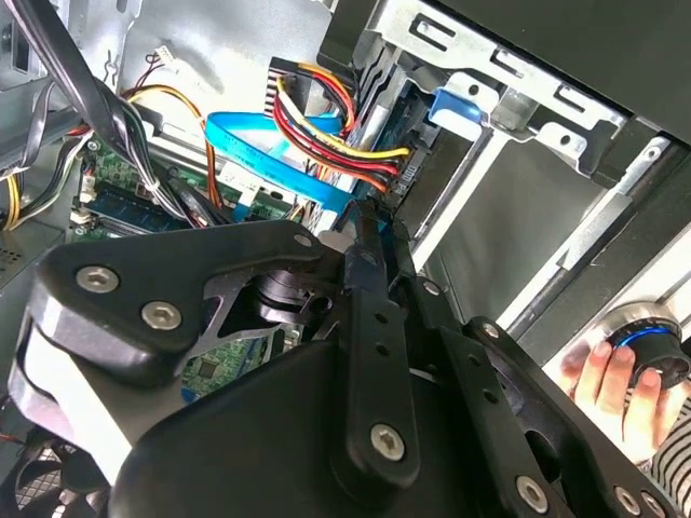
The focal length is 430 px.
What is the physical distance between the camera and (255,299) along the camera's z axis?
10.8 cm

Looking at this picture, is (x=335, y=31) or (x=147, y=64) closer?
(x=335, y=31)

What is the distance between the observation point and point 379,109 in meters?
0.14

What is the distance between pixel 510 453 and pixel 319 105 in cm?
25.9

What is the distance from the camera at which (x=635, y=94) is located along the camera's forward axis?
117mm

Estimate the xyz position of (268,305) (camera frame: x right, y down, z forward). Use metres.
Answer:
(-0.019, 0.012, 0.108)

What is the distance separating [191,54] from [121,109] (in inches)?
3.50

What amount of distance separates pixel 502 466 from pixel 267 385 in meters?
0.04

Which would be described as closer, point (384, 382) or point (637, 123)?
point (384, 382)

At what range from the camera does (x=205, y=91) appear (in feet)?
0.92

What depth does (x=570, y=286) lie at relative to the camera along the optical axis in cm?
15.3

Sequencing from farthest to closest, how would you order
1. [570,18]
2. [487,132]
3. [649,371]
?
1. [649,371]
2. [487,132]
3. [570,18]

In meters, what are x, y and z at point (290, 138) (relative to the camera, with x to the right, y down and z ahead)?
(-0.019, -0.043, 0.156)

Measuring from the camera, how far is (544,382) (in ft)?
0.35

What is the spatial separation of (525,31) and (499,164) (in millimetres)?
163

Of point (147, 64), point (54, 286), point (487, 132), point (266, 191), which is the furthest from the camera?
point (266, 191)

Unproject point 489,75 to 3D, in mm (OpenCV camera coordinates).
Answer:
(41, -51, 119)

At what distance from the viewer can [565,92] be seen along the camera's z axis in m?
0.12

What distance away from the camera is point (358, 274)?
11.0 cm

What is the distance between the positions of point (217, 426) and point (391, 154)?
0.355 feet

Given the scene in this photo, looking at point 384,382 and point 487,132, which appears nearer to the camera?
point 384,382

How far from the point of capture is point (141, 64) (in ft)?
0.88
